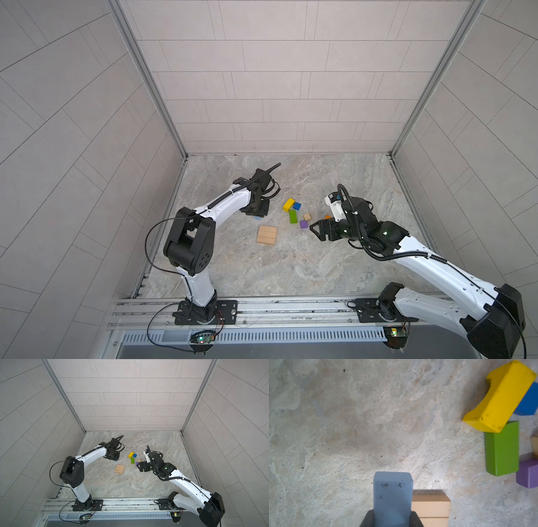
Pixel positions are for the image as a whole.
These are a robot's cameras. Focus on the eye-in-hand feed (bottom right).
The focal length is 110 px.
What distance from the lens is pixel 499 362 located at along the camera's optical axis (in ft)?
0.501

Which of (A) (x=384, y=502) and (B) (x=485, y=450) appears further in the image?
(B) (x=485, y=450)

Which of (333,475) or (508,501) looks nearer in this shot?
(333,475)

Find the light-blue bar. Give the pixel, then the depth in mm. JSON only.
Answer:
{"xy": [391, 497], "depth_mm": 79}

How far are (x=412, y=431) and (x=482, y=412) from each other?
7.4 centimetres

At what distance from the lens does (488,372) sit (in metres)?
0.153

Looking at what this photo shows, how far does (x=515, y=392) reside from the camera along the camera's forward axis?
0.130 metres

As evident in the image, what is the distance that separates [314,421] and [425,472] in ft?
0.526

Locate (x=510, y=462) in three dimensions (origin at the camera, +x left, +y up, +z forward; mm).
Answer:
(-132, -23, 159)

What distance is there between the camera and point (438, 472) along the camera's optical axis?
0.543 feet

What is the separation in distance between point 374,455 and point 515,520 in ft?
0.785

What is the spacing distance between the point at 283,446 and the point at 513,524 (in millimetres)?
357

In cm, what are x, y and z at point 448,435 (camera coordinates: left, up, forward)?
(-5.7, 0.9, 15.9)

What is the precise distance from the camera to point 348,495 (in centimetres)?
15.3

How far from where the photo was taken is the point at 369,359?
0.132 m

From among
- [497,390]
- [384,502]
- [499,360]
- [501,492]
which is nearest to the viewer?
[384,502]

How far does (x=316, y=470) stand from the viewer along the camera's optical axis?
14.2 centimetres

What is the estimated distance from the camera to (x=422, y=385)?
0.474 ft
